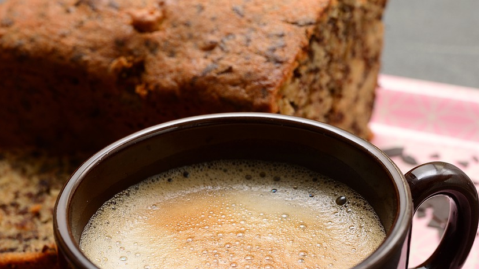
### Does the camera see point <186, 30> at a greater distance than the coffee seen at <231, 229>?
yes

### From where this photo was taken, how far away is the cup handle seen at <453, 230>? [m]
0.251 m

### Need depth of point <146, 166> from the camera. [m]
0.251 m

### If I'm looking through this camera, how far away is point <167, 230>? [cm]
24.3 cm

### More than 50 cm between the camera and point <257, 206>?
no

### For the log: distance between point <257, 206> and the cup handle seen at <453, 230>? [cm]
4.6 cm

